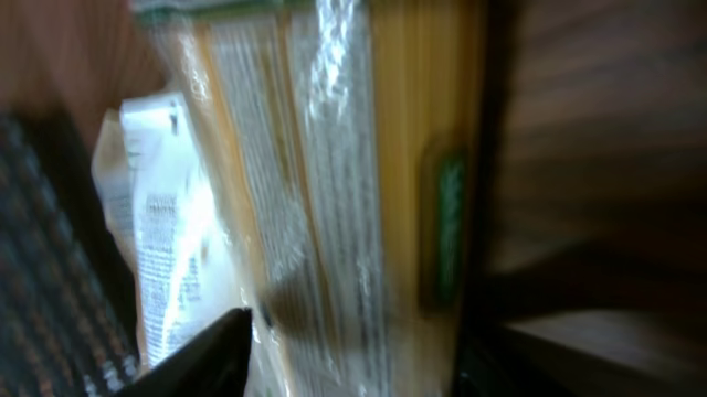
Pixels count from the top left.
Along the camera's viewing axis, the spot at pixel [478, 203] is 7.7 centimetres out.
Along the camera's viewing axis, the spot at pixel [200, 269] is 13.7 centimetres out.
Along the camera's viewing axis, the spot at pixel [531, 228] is 7.0 centimetres out.
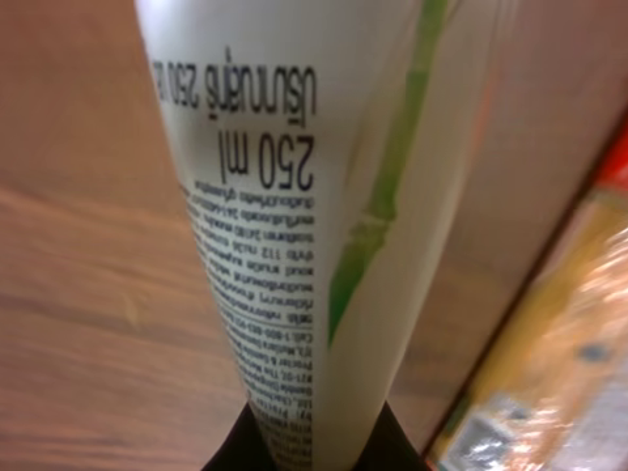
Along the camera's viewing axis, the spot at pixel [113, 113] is 25.0 centimetres out.
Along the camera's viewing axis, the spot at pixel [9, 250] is 27.6 centimetres out.
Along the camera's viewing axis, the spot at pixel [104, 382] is 28.7 centimetres out.
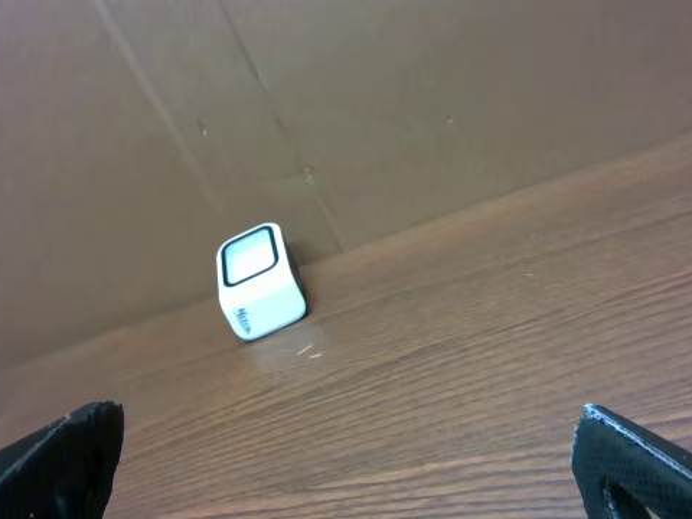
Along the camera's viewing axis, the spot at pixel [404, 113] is 57.2 centimetres out.
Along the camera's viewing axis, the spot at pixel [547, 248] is 46.2 centimetres out.
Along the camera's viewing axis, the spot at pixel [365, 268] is 59.4 centimetres out.
